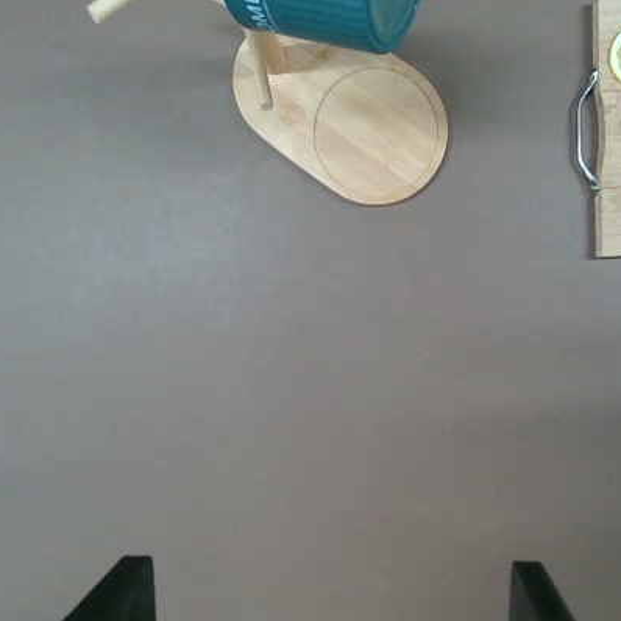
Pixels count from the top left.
How far above or below the gripper's pointing line is the dark teal handled cup at [364, 17] in the wrist camera image? Target offset 236 mm up.
How far is the dark teal handled cup at [364, 17] from me, looking through this camera? Looks like 325 mm.
lateral delta fingertips to the dark teal handled cup at [364, 17] That's 6 mm to the right.
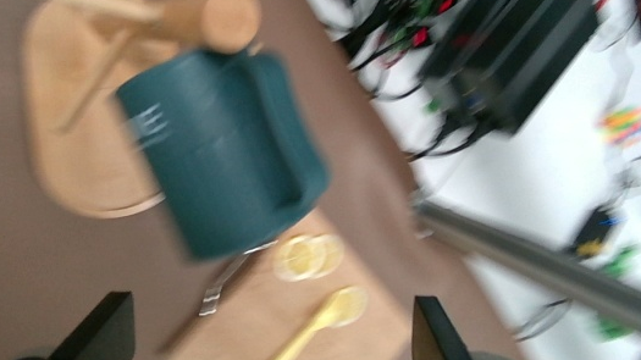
How far above or below the gripper's pointing line is the dark teal handled cup at [233, 159] in the wrist camera image? Target offset 50 mm up.
How far is the dark teal handled cup at [233, 159] from me, looking through this camera? Looks like 220 mm.
lateral delta fingertips to the dark teal handled cup at [233, 159] That's 22 mm to the left.
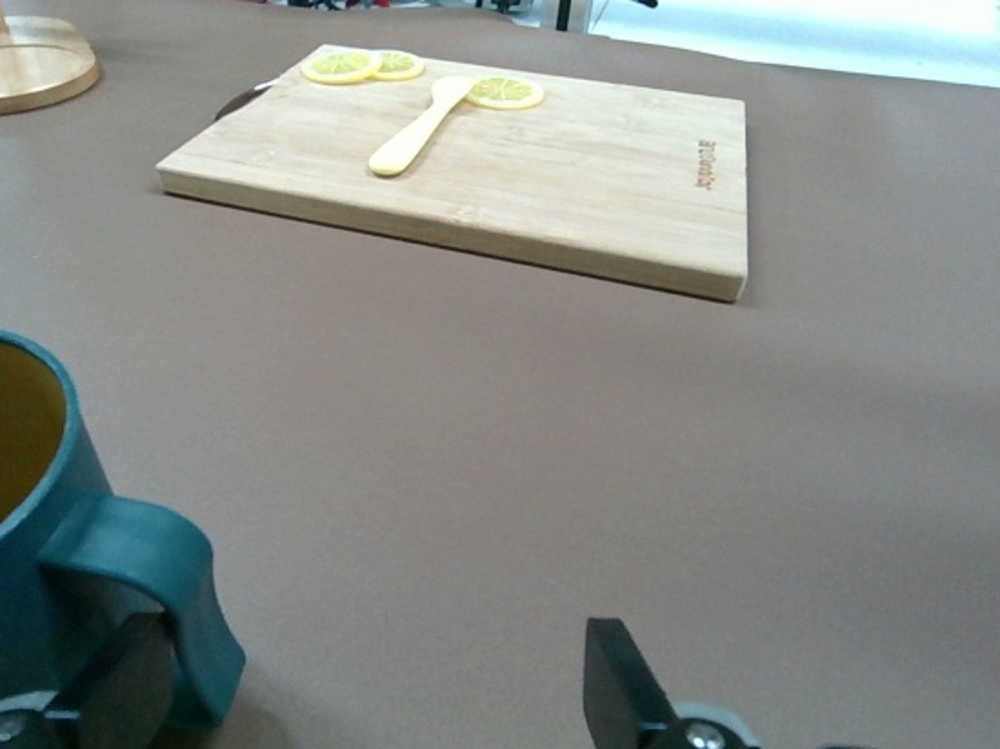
How far above or below the gripper's pointing line is the handle at [137, 544] in the wrist camera image? Target offset 34 mm up.
How far is the handle at [137, 544] from me, looking through this camera? Looks like 137 mm.
lateral delta fingertips to the handle at [137, 544] That's 46 mm to the left.
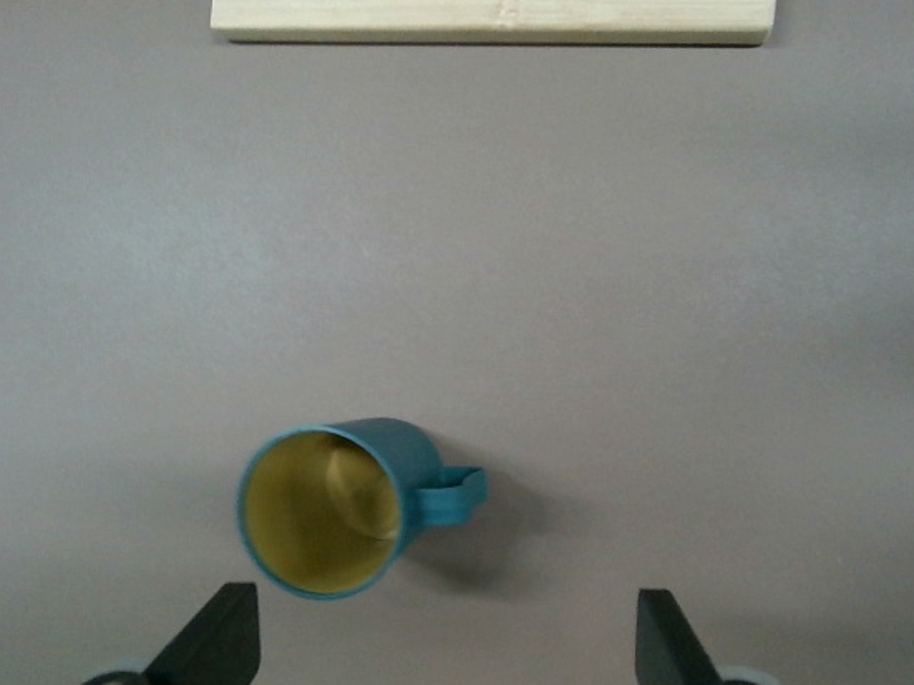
How far is the dark teal handled cup at [335, 496] from me, looking through this camera? Looks like 385 mm.
lateral delta fingertips to the dark teal handled cup at [335, 496] That's 82 mm to the left.
